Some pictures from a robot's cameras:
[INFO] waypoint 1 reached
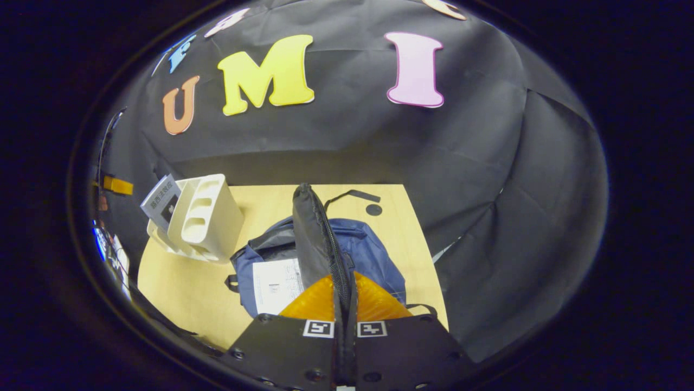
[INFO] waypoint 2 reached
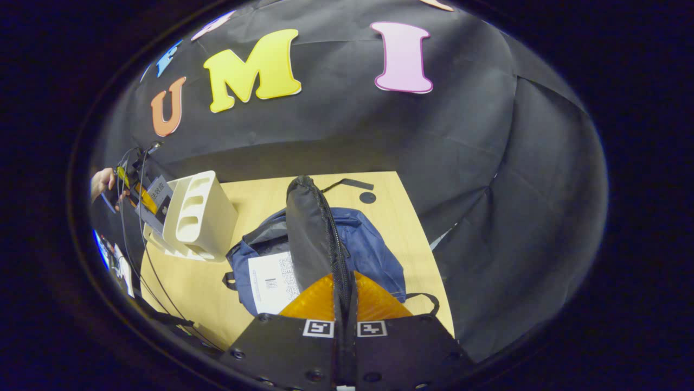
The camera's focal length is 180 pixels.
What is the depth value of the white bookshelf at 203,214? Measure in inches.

14.0 inches

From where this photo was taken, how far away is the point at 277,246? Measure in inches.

17.2 inches

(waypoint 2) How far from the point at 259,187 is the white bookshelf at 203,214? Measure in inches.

13.6 inches

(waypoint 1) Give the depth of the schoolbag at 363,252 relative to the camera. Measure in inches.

16.4 inches

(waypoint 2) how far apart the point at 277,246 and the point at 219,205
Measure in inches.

9.7 inches

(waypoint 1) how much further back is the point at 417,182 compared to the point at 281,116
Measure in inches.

6.8 inches

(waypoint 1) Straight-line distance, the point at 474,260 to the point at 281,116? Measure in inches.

44.3 inches

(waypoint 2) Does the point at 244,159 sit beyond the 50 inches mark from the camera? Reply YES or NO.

NO

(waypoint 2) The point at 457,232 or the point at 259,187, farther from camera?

The point at 457,232

